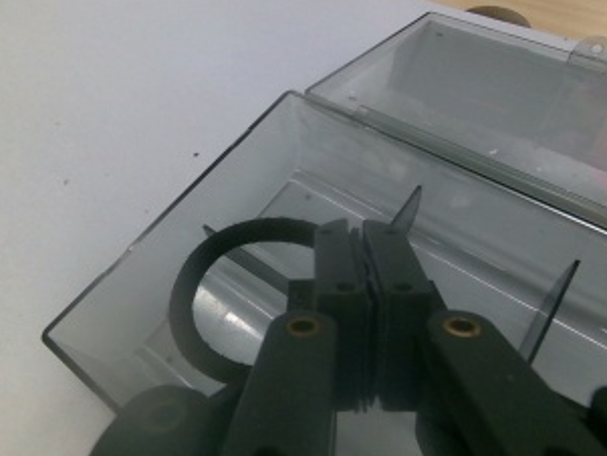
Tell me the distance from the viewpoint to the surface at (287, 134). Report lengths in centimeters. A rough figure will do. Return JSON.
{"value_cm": 19}

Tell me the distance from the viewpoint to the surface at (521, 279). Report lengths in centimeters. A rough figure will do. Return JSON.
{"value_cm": 16}

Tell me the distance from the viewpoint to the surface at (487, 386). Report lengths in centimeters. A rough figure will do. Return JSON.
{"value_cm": 5}

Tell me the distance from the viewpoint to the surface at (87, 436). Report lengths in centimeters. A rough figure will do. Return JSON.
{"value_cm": 16}

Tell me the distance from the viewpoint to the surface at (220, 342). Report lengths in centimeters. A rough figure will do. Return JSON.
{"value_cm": 17}

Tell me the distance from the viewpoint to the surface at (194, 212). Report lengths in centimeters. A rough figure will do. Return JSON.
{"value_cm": 16}

